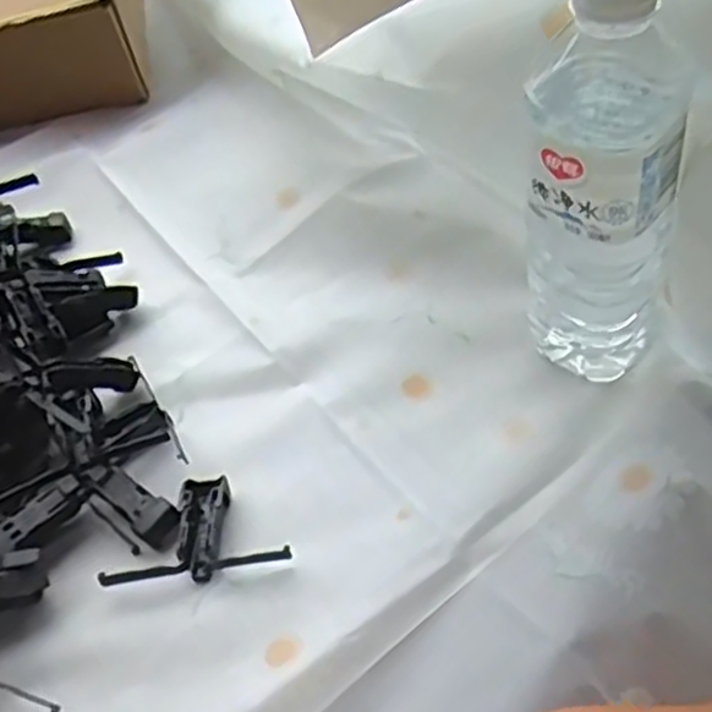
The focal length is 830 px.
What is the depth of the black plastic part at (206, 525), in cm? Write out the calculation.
Opposite edges: (97, 576), (292, 552)
Real size ~ 9.2 cm
Apparent size = sqrt((292 - 97)**2 + (576 - 552)**2) = 196 px
Distance = focal length * real size / apparent size = 830 * 9.2 / 196 = 39.0 cm
